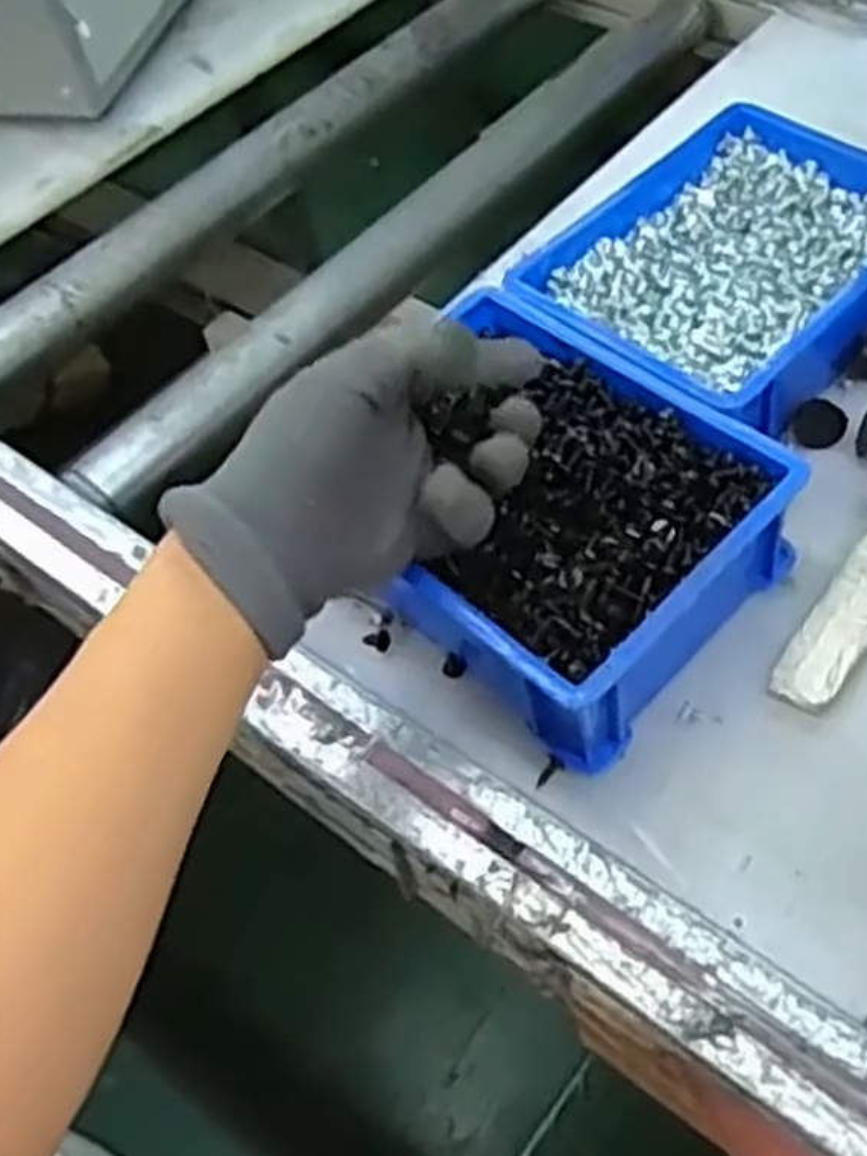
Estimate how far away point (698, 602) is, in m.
0.48
